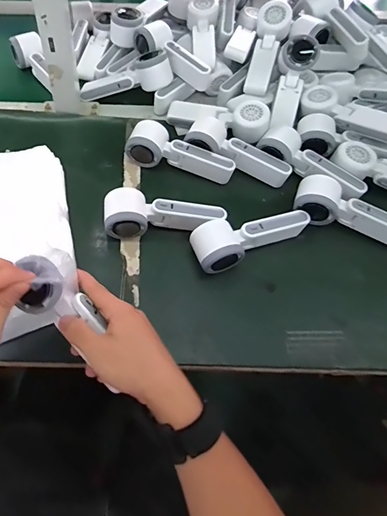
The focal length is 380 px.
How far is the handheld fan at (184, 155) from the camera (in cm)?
59.9
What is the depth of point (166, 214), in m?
0.51
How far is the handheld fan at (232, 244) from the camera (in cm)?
52.1
